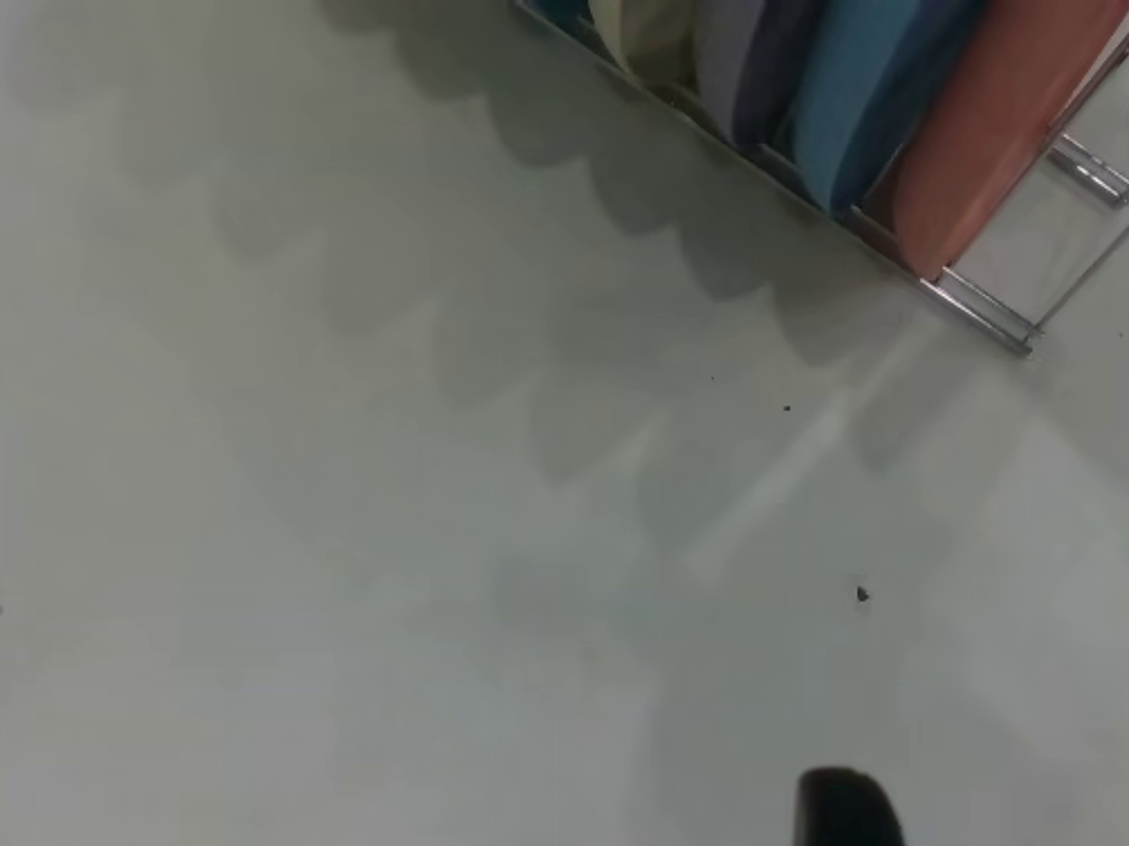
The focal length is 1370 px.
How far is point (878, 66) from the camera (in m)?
0.325
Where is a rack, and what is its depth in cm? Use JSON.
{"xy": [1026, 279], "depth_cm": 49.8}
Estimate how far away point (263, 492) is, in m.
0.394
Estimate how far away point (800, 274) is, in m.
0.473
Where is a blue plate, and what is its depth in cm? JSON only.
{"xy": [869, 102], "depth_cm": 33.4}
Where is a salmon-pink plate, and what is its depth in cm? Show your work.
Position in the image: (1004, 124)
Endpoints: (945, 88), (1042, 149)
Size in the image = √((1042 − 945)² + (149 − 88)²) = 115 px
Real size ≈ 3.1 cm
Distance from the camera = focal length × real size / size in the image = 1370 × 3.1 / 115 = 36.9 cm
